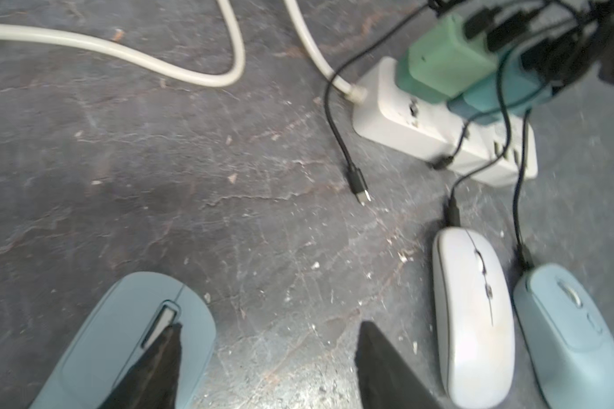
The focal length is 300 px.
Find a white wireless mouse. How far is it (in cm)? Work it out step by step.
Location: (470, 285)
Opposite edges: (436, 320), (512, 315)
Size in pixels = √((512 - 436)² + (320 - 315)²) = 76 px
Actual size ≈ 5.2 cm
Distance from the camera = focal length · actual size / size in pixels = 300 · 5.2 / 76 = 20.5 cm
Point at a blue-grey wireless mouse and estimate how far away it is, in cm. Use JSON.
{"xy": [577, 359], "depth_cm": 20.7}
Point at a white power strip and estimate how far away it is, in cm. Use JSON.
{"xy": [414, 126], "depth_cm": 20.9}
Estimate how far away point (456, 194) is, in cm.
24.8
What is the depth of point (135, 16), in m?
0.19
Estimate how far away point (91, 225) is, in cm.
15.7
